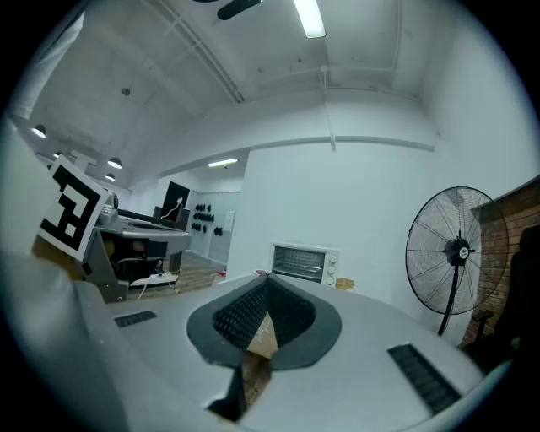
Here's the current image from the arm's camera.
- Depth estimate for the surface at (269, 265), please. (in mm) A rough figure will do.
- The surface at (269, 265) sits 775 millimeters from the camera.
- Which is closer to the camera if you compare the surface at (159, 256) and the surface at (334, 196)?
- The surface at (159, 256) and the surface at (334, 196) differ in depth, and the closer of them is the surface at (159, 256).
- Of the surface at (277, 313) and the surface at (220, 207), which has the smaller depth?
- Between the surface at (277, 313) and the surface at (220, 207), the one that comes first in depth is the surface at (277, 313).
- From where this photo was taken, how far away is the surface at (248, 280)? (in mm) A rough figure will do.
- From the viewpoint of this photo, the surface at (248, 280) is 98 millimeters away.
